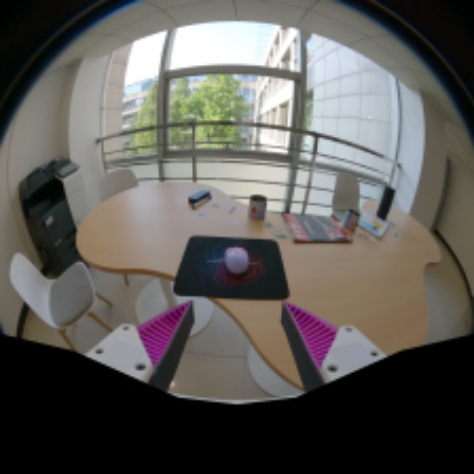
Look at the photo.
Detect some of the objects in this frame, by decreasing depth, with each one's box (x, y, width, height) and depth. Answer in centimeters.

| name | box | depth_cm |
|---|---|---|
| white chair | [332, 171, 28, 49] | 155.9 |
| white chair | [99, 169, 39, 32] | 125.0 |
| black cylindrical bottle | [377, 184, 19, 36] | 80.1 |
| patterned mug | [248, 195, 19, 25] | 71.6 |
| patterned mug | [343, 209, 17, 22] | 70.7 |
| red and gray magazine | [281, 214, 72, 29] | 70.4 |
| black mouse pad | [174, 237, 116, 61] | 49.4 |
| white computer mouse | [224, 248, 26, 27] | 49.0 |

